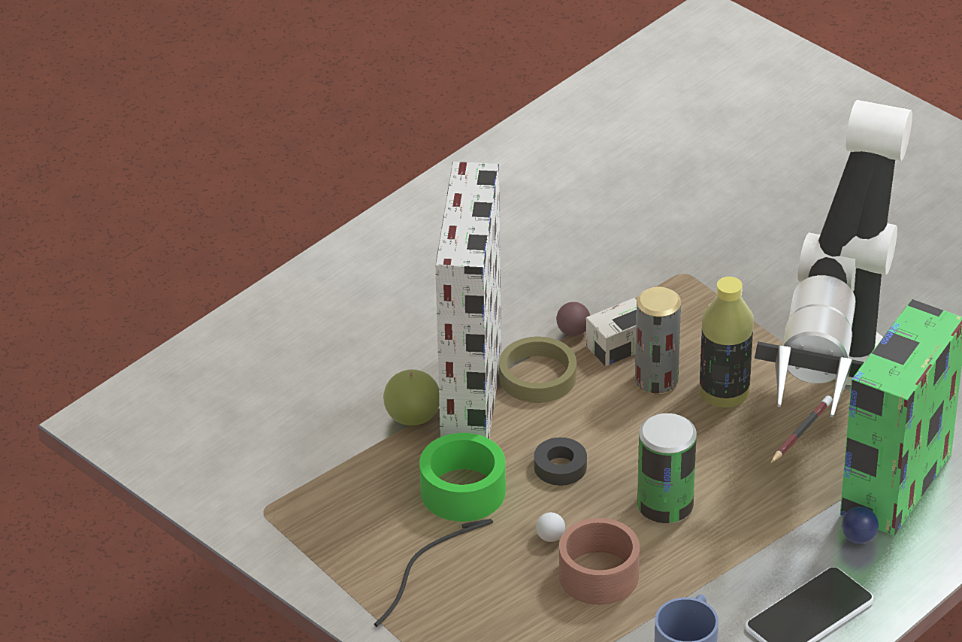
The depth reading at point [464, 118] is 5.35 meters.
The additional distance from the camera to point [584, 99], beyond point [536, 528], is 0.65 meters.
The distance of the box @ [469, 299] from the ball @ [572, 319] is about 0.33 meters.
